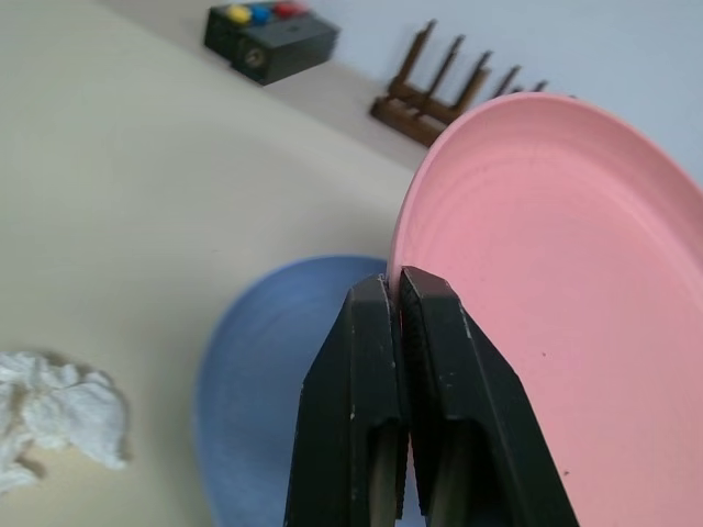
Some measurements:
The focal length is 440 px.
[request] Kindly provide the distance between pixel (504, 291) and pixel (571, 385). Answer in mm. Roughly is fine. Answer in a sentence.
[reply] It's about 36 mm.
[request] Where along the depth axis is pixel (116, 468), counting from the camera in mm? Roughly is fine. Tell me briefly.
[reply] 159 mm or so.
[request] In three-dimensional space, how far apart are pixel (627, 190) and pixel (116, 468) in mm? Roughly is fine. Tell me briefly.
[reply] Close to 235 mm.
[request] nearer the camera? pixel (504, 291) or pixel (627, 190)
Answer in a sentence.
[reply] That would be pixel (504, 291).
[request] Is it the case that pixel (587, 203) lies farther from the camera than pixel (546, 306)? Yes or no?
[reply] yes
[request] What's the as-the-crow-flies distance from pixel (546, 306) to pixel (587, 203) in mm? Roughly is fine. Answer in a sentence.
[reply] My estimate is 61 mm.
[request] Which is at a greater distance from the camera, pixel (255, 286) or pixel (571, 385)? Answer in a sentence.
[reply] It's pixel (255, 286).
